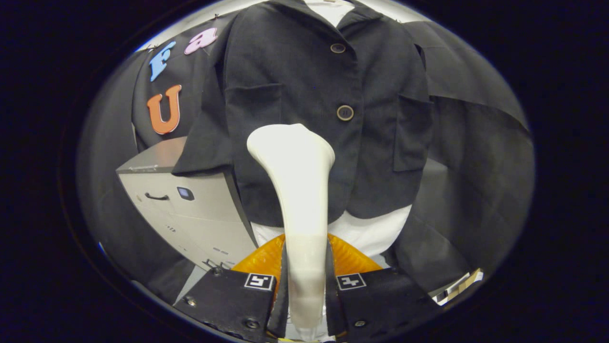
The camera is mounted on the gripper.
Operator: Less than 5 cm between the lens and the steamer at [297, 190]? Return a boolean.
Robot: false
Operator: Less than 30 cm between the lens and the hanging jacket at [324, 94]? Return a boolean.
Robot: true
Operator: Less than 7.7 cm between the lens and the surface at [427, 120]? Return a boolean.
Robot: false
